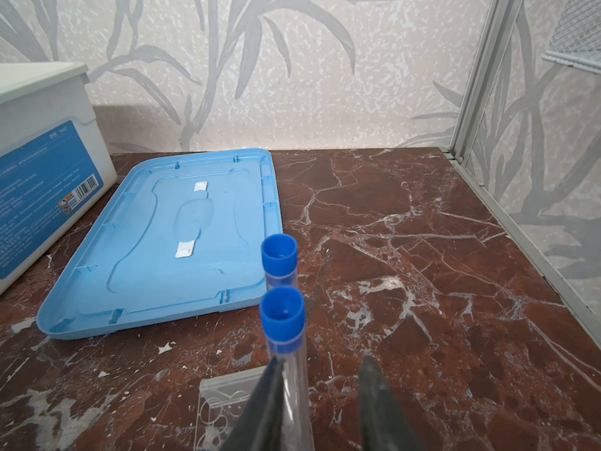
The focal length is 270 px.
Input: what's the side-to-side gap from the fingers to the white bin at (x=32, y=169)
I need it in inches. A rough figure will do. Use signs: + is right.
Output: -13
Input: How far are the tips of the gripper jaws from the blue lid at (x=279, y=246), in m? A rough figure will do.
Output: 0.05
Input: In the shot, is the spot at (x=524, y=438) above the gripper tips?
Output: no
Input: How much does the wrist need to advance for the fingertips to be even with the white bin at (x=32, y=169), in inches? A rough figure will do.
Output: 10
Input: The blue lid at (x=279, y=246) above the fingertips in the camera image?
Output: yes
